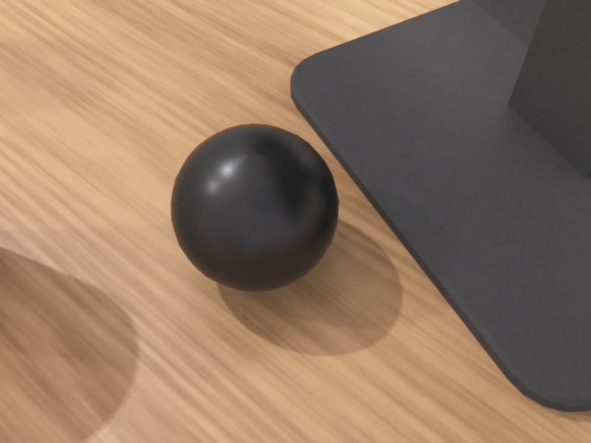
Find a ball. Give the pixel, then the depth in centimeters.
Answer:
(254,207), 22.5 centimeters

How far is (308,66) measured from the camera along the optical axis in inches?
13.46

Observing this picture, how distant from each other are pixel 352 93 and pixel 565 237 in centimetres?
12.4

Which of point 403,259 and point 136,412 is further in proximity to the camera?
point 403,259

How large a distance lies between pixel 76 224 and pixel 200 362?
0.091 m

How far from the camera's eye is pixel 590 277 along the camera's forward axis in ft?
0.876

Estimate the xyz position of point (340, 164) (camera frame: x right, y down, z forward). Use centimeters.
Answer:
(2.2, -2.8, 31.2)

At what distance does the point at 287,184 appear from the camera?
9.00 inches

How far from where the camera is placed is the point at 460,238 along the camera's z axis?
27.8cm

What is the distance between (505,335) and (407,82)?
0.145 m

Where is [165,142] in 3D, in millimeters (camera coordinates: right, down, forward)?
(-65, -40, 324)

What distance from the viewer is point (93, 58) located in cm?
36.1

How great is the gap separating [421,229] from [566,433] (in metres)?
0.097

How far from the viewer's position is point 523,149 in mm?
308

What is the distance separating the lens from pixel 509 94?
330 millimetres

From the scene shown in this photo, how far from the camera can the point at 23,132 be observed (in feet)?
1.075

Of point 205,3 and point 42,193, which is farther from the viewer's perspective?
point 205,3

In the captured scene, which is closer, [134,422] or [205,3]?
[134,422]
